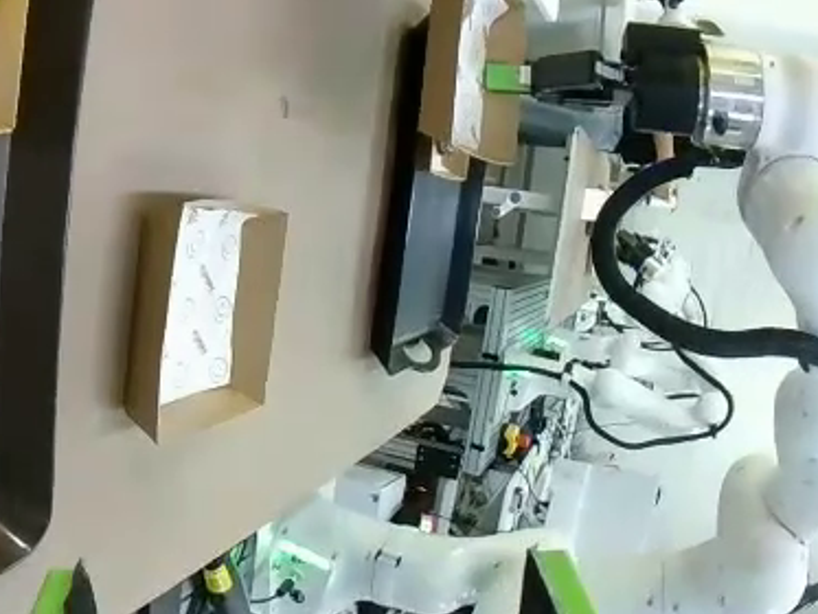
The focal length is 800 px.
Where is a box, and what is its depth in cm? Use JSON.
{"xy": [158, 378], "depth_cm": 45.8}
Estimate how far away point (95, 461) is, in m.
0.456
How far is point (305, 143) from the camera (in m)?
0.616
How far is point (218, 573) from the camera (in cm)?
87.2
